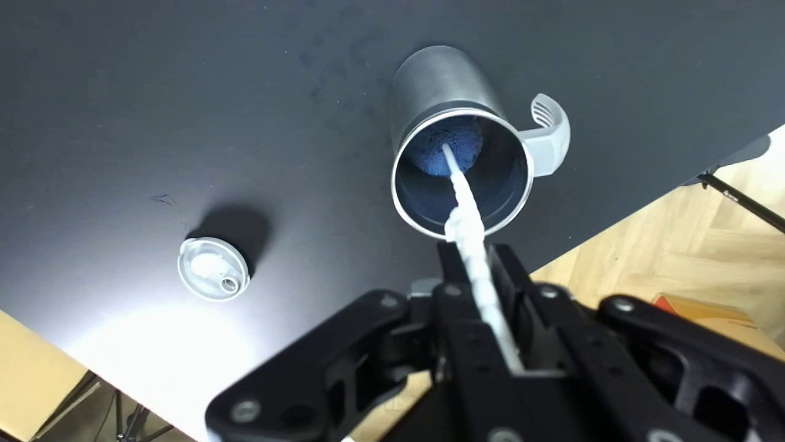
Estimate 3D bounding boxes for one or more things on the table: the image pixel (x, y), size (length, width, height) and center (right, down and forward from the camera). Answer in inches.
- clear plastic lid: [212, 269]; [3.4, 3.3, 0.9]; [-8.8, 2.3, 22.4] in

